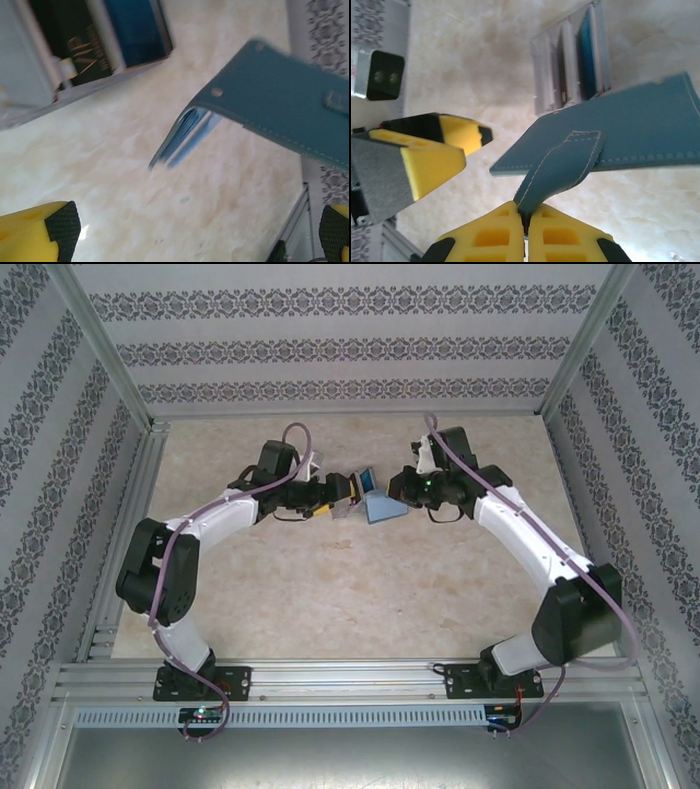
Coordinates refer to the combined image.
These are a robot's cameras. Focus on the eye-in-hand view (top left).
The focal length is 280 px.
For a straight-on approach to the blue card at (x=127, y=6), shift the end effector 4.3 cm left and 5.7 cm up.
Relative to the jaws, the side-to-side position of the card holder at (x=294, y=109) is 5.2 cm right.
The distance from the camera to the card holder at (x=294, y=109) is 15.4 cm.
